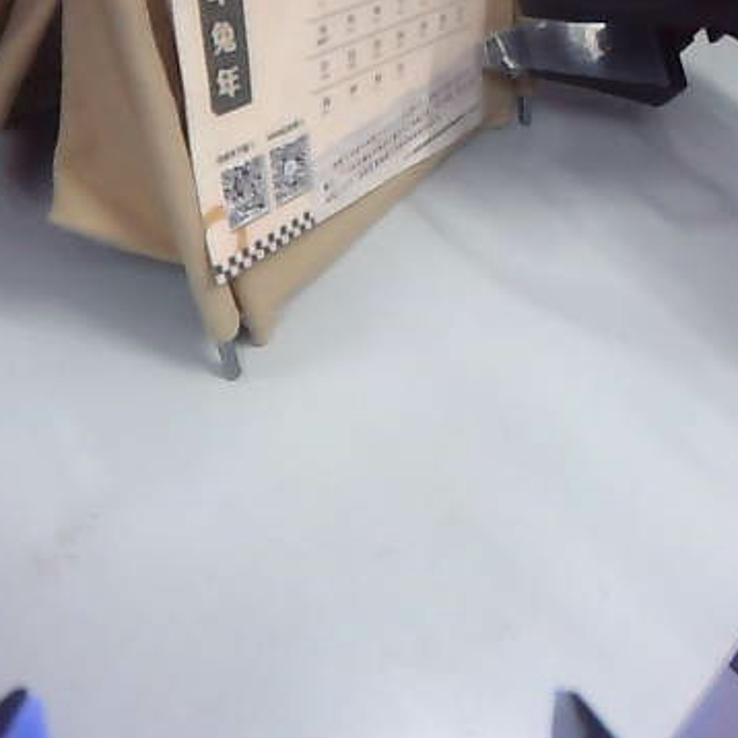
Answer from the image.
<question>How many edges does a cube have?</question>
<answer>A cube has 12 edges.</answer>
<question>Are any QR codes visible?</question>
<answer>Yes, two QR codes are printed side by side on the page.</answer>
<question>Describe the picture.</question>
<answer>A tan stand holding a printed calendar page with Chinese characters and QR codes is on a pale surface, with a dark object at the upper right and gripper tips at the bottom edge.</answer>
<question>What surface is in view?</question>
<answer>A smooth, pale grey-white tabletop</answer>
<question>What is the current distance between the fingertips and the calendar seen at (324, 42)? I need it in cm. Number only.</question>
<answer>20.7</answer>
